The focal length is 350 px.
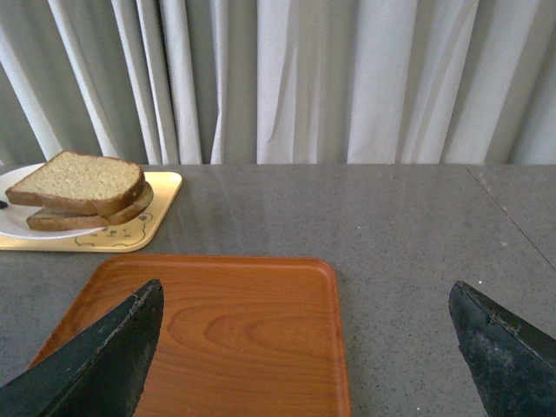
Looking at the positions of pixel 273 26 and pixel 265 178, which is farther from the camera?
pixel 265 178

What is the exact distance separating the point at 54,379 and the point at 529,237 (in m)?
0.60

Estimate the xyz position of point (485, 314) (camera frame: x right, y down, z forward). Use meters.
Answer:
(0.050, 0.025, 0.083)

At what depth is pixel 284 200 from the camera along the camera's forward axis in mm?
598

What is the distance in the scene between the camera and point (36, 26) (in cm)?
61.1

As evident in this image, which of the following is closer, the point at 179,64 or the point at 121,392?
the point at 121,392

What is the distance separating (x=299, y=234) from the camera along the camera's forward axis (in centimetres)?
51.6

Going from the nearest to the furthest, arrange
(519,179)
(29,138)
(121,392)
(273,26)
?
(121,392)
(273,26)
(519,179)
(29,138)

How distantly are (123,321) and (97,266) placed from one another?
44.5 centimetres

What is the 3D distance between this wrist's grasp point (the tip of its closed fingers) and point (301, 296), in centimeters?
32.3

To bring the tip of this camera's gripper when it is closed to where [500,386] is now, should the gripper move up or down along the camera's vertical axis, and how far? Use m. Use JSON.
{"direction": "down", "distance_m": 0.018}

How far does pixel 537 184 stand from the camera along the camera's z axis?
2.083 ft

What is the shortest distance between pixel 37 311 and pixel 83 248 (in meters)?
0.11

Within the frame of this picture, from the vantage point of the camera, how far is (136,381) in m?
0.08

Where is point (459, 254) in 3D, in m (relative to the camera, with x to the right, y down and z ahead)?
(0.249, 0.057, 0.473)

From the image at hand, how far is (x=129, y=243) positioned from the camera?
19.74 inches

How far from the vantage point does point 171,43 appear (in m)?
0.58

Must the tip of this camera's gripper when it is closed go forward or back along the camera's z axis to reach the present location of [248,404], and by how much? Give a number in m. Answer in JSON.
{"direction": "forward", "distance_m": 0.207}

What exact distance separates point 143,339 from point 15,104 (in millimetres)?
810

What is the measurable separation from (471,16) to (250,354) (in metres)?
0.57

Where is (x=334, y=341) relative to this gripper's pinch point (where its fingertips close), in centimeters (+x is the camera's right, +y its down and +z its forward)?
(5.1, 11.2, 25.9)

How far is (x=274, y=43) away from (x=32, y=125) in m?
0.51

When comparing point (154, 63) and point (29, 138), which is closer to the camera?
point (154, 63)

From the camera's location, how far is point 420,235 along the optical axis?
508 mm

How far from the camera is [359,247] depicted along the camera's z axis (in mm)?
489

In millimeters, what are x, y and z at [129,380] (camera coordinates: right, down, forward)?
(-35, 39, 80)

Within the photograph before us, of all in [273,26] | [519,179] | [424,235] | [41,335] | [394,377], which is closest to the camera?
[394,377]
